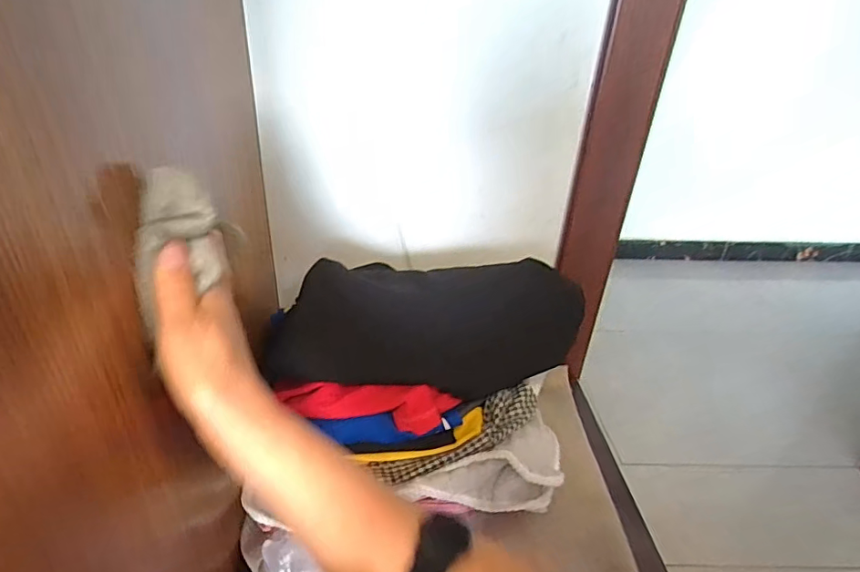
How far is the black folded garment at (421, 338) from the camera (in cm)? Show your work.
Endpoints: (265, 334), (579, 330)
Actual size ≈ 31.1 cm
Size in the image = √((579 − 265)² + (334 − 330)²) = 314 px
Focal length ≈ 510 px
Depth = focal length × actual size / size in the image = 510 × 31.1 / 314 = 50.5 cm
